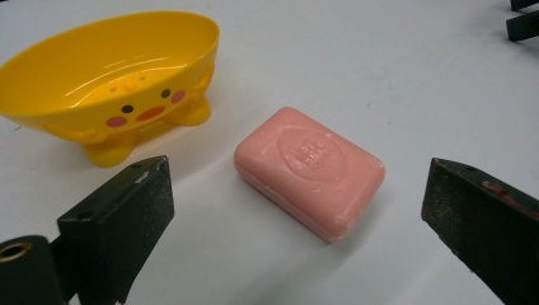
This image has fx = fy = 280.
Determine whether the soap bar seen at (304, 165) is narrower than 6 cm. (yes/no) no
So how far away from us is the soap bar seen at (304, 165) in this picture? 15.0 cm
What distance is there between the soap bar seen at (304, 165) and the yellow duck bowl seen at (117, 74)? 14.1 cm
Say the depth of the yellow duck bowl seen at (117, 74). 18.6 cm
